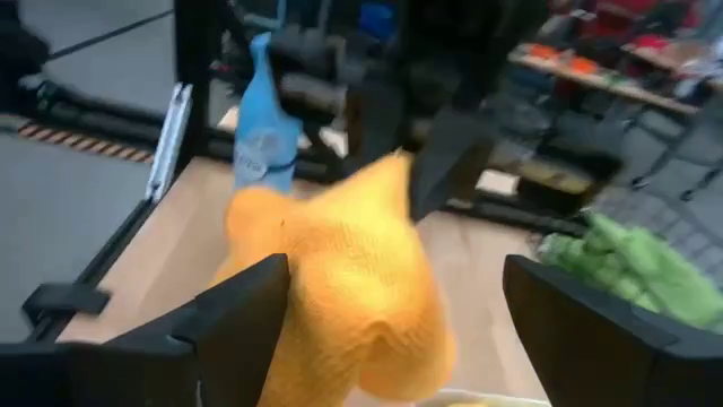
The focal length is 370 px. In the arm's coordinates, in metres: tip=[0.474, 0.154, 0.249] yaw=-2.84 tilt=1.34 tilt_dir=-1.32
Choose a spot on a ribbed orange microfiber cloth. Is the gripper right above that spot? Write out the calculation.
Ribbed orange microfiber cloth: pixel (365, 338)
Going straight down, the gripper lands at: (398, 270)
Offset right in the picture: about -0.009 m
Offset up in the picture: about -0.018 m
Picture right, in the arm's axes = (cos(yaw), sin(yaw)) = (cos(-2.84), sin(-2.84)) = (-0.955, -0.297)
Picture up, in the arm's axes = (-sin(yaw), cos(yaw)) = (0.297, -0.955)
Move = offset right * picture right + offset up * picture up = -0.009 * (-0.955, -0.297) + (-0.018) * (0.297, -0.955) = (0.003, 0.020) m
Target = tip + move = (0.474, 0.154) + (0.003, 0.020) = (0.477, 0.174) m
Distance to move = sqrt(0.003^2 + 0.020^2) = 0.02022 m
Lined up (within 0.02 m)? 0.02022 >= 0.02, so no
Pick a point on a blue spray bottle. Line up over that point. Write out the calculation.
Blue spray bottle: pixel (267, 130)
Going straight down, the gripper lands at: (398, 270)
Offset right in the picture: about -0.084 m
Offset up in the picture: about 0.223 m
Picture right, in the arm's axes = (cos(yaw), sin(yaw)) = (cos(-2.84), sin(-2.84)) = (-0.955, -0.297)
Picture up, in the arm's axes = (-sin(yaw), cos(yaw)) = (0.297, -0.955)
Move = offset right * picture right + offset up * picture up = -0.084 * (-0.955, -0.297) + 0.223 * (0.297, -0.955) = (0.146, -0.188) m
Target = tip + move = (0.474, 0.154) + (0.146, -0.188) = (0.620, -0.034) m
Distance to move = sqrt(0.146^2 + (-0.188)^2) = 0.238 m
Lined up already (within 0.02 m)? 0.238 >= 0.02, so no
